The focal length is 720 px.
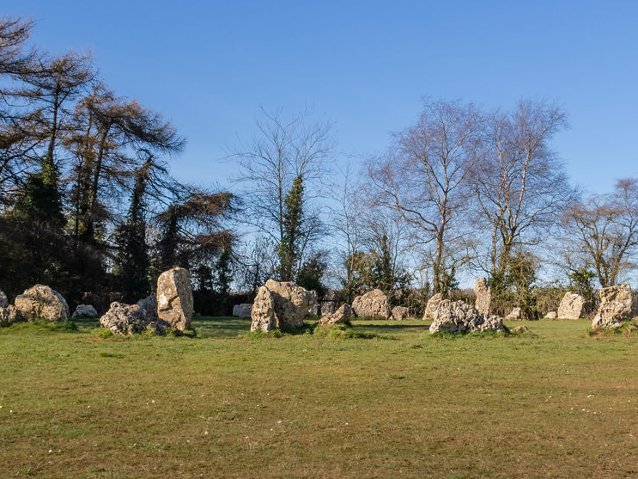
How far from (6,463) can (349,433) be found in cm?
259

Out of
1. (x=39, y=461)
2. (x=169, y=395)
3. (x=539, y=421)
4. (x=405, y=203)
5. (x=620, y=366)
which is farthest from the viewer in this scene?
(x=405, y=203)

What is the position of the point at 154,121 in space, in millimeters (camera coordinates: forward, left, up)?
(36492, 8104, 5859)

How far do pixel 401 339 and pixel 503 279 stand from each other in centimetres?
1456

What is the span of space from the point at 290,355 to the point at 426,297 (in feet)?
61.5

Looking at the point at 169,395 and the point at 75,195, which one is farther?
the point at 75,195

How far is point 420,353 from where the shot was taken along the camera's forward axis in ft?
41.0

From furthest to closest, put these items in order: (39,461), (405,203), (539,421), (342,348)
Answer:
(405,203)
(342,348)
(539,421)
(39,461)

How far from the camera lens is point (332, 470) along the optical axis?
195 inches

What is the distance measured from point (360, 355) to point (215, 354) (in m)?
2.42

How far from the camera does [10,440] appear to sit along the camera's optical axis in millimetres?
5822

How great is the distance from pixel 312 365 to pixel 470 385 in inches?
112

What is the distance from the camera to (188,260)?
34278 mm

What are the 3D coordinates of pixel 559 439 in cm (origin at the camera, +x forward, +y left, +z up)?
(578, -199, -166)

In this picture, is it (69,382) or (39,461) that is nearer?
(39,461)

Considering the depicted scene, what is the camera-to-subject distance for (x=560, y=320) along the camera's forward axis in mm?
24745

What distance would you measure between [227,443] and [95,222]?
1176 inches

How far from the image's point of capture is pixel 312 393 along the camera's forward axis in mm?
8137

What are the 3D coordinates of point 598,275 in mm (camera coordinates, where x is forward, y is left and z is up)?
(30767, -12347, -1597)

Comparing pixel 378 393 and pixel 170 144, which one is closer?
pixel 378 393

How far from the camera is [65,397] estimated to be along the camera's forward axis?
25.6 ft

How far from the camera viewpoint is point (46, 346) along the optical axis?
43.3 feet

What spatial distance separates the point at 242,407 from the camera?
7.27 m
